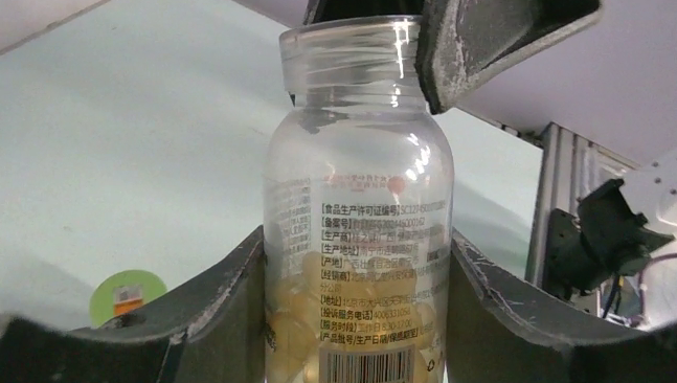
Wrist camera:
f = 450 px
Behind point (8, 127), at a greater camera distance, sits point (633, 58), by 0.128 meters.
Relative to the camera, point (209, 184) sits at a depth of 0.527 meters.
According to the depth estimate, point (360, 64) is 0.103 meters from the camera.
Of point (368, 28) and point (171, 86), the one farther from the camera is point (171, 86).
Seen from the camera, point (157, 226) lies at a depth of 0.480 meters.
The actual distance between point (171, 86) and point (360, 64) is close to 0.569 meters.
